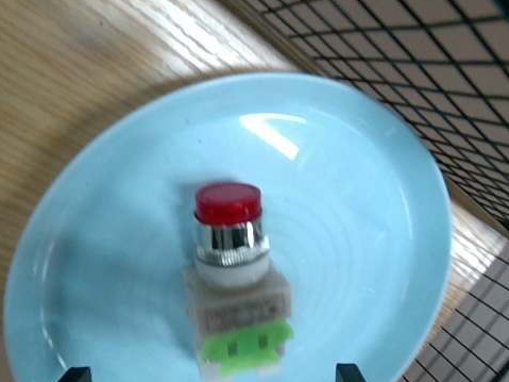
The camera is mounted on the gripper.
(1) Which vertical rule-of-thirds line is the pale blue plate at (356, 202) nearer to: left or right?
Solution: Right.
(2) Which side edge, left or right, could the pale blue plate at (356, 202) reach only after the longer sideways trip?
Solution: Left.
